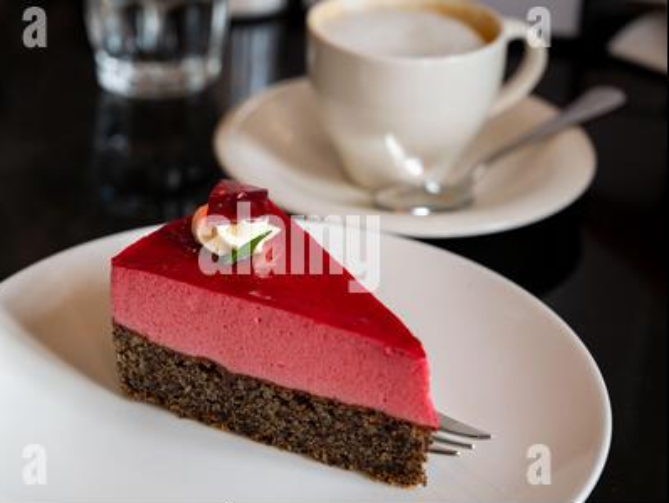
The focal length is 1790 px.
[INFO] nearest to cam (the white round plate at column 323, row 184|the silver fork): The silver fork.
[INFO] the white round plate at column 323, row 184 ↔ the raspberry mousse layer at column 273, row 325 distance: 6.6 in.
[INFO] camera range gap the metal spoon at column 474, row 174 over the slice of cake at column 269, row 340: 6.2 in.
